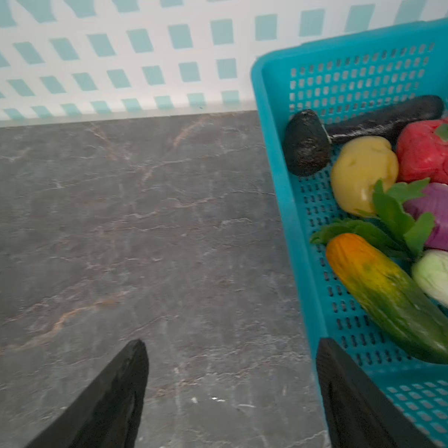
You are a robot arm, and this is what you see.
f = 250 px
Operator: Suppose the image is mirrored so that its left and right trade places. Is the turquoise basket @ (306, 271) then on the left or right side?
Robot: left
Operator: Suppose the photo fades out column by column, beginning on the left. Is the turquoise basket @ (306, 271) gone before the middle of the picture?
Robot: no
